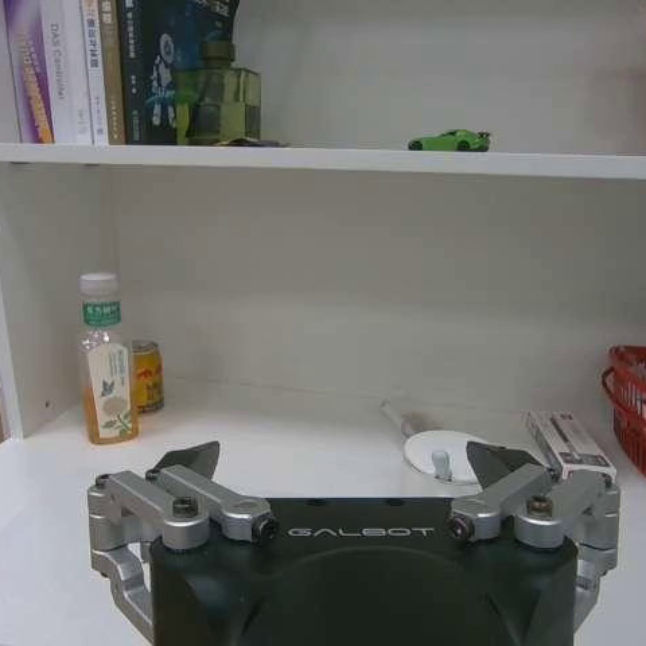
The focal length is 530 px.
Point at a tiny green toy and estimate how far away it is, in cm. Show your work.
Position in the image: (454, 140)
Opposite edges: (412, 140), (490, 140)
Span in the image = 490 - 412 = 78 px
Actual span ≈ 7.7 cm
Distance = focal length * actual span / span in the image = 530 * 7.7 / 78 = 52.3 cm
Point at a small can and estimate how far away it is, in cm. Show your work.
Position in the image: (146, 350)
Opposite edges: (146, 340), (150, 410)
Span in the image = sqrt((150 - 146)^2 + (410 - 340)^2) = 70 px
Actual span ≈ 9.6 cm
Distance = focal length * actual span / span in the image = 530 * 9.6 / 70 = 72.7 cm
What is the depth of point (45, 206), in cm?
65.0
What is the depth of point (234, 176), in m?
0.744
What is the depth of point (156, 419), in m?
0.711
